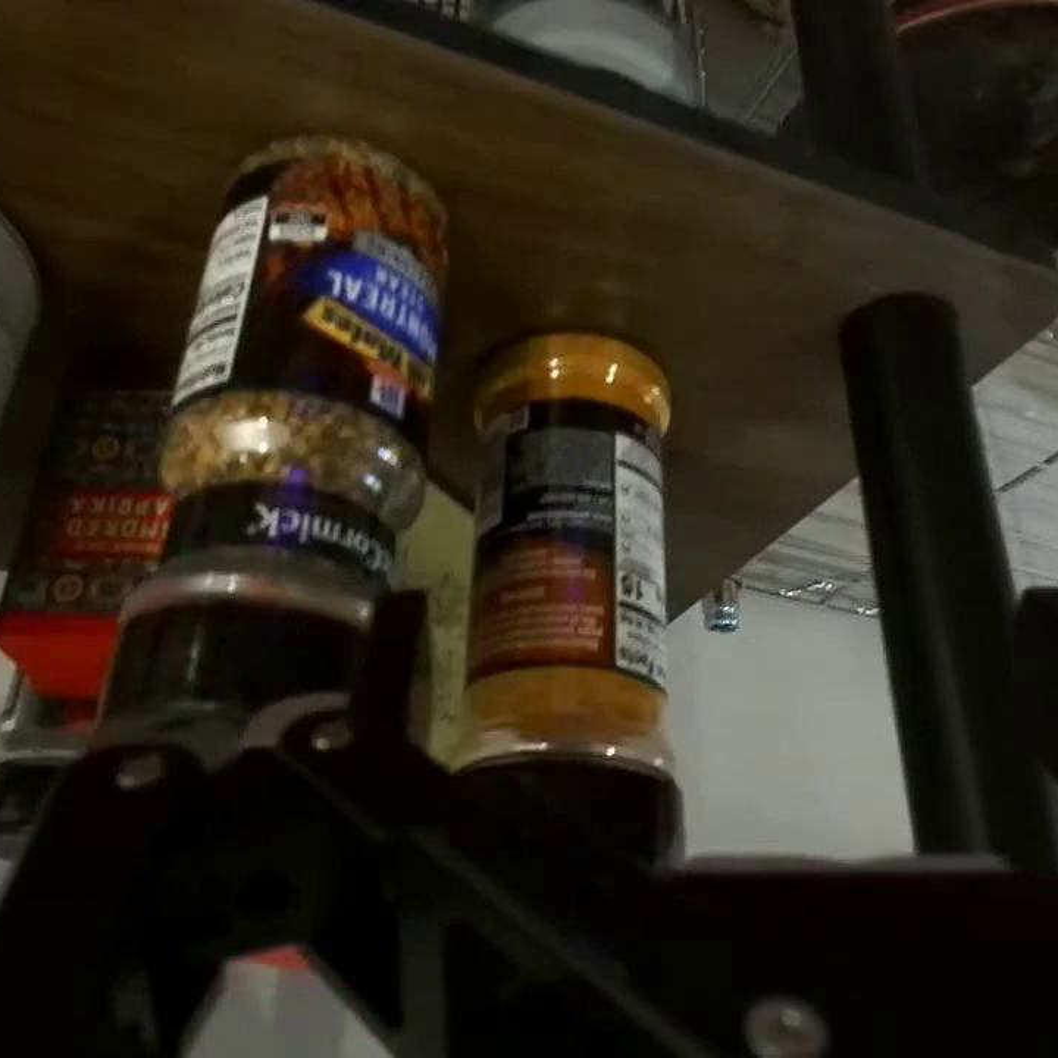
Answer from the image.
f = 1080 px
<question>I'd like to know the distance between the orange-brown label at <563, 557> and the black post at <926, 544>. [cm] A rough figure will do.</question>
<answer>8</answer>
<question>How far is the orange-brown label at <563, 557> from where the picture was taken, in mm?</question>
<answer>265</answer>
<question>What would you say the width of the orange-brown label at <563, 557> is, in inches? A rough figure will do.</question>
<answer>2</answer>
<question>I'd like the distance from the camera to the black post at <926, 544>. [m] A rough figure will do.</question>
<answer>0.24</answer>
